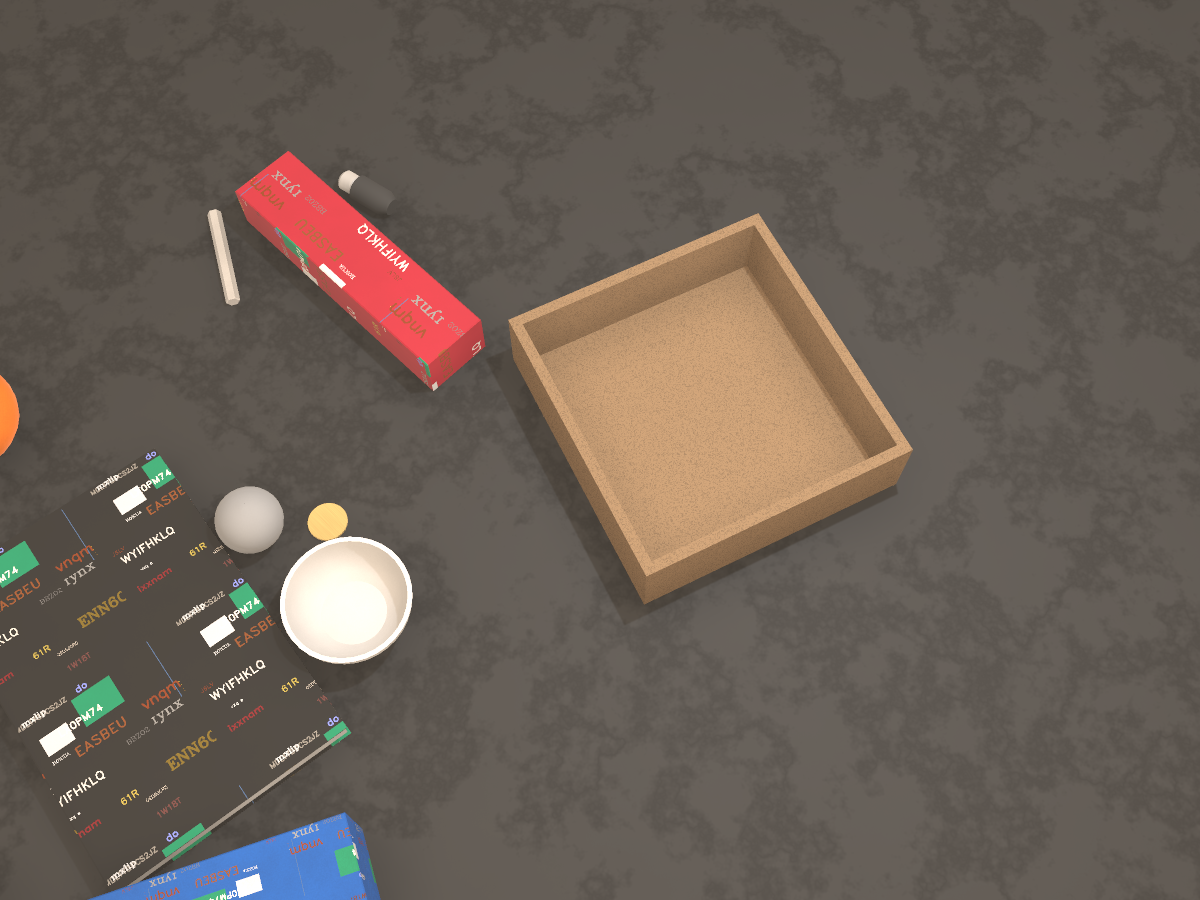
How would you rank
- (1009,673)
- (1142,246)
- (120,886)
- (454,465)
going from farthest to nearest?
(1142,246) → (454,465) → (1009,673) → (120,886)

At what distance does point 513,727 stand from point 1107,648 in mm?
373

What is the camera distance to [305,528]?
2.874ft

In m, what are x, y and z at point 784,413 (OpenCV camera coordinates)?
(0.124, -0.025, 0.906)

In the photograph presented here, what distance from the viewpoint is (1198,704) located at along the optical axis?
82.5cm

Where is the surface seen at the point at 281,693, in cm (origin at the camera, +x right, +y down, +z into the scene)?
(-19.3, 14.8, 81.4)

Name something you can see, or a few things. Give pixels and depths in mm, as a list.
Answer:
- box (362, 270): 914 mm
- bowl (346, 600): 851 mm

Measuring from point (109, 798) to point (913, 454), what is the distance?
1.794 ft

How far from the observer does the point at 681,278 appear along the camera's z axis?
925 millimetres

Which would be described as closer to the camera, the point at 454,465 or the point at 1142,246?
the point at 454,465

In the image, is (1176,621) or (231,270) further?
(231,270)

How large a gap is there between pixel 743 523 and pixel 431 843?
266 mm

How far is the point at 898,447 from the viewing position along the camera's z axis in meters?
0.84

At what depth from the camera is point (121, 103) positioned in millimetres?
1021

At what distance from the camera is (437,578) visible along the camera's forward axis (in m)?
0.86

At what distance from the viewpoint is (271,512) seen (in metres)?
0.84

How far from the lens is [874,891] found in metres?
0.78
